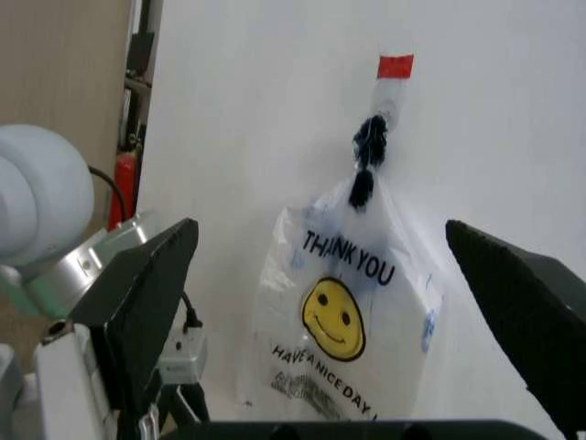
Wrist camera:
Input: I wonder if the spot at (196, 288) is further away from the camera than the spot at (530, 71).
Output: yes
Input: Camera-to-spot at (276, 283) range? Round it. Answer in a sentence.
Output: From where the picture was taken, the spot at (276, 283) is about 49 cm away.
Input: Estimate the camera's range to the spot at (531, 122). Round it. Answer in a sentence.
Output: Relative to the camera, the spot at (531, 122) sits at a depth of 33 cm.
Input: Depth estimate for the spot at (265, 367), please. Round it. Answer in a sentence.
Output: The spot at (265, 367) appears at a camera distance of 51 cm.
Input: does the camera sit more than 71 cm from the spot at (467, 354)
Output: no
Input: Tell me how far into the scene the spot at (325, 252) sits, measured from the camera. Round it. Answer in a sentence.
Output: The distance from the camera to the spot at (325, 252) is 46 cm.
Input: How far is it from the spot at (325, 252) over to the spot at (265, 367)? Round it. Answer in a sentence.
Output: The actual distance between the spot at (325, 252) and the spot at (265, 367) is close to 18 cm.
